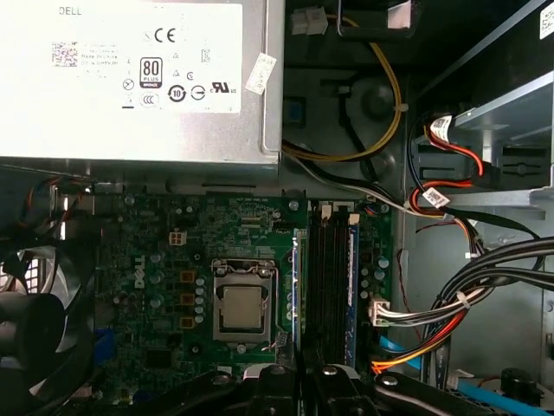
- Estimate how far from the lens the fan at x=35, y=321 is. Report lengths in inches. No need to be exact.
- around 7 in
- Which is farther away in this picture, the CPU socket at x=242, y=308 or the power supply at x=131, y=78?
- the CPU socket
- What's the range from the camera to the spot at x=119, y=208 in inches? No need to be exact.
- around 11 in
